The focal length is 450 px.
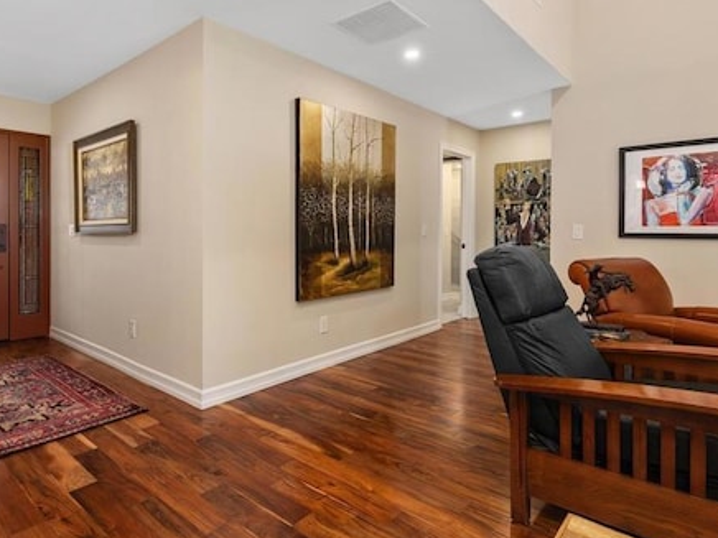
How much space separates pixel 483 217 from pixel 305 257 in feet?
10.7

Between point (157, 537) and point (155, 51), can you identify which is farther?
point (155, 51)

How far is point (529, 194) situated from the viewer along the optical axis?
220 inches

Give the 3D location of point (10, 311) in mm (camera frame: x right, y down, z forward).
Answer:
(-3402, 415, 4162)

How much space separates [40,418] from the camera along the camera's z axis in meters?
2.51

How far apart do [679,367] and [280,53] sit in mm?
2923

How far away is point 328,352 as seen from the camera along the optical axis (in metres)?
3.69

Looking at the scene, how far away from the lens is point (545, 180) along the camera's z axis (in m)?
5.49

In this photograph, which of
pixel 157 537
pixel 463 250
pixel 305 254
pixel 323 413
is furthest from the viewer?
pixel 463 250

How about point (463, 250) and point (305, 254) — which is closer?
point (305, 254)

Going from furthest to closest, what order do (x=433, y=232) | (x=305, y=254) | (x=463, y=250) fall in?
1. (x=463, y=250)
2. (x=433, y=232)
3. (x=305, y=254)

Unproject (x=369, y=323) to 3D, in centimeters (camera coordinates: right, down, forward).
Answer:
(8, 48, 412)

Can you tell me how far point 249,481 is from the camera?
200 cm

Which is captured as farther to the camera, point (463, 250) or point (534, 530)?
point (463, 250)

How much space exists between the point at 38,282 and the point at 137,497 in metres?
3.52

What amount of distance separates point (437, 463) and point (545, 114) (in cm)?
435

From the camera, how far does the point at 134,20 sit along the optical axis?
2621 mm

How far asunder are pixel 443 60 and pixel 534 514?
295 cm

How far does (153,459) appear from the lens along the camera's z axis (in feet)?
7.01

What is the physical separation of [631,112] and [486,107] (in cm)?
139

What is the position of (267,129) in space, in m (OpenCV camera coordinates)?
(-0.65, -0.98, 3.06)

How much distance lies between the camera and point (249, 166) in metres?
2.97

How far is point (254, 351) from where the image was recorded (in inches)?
121
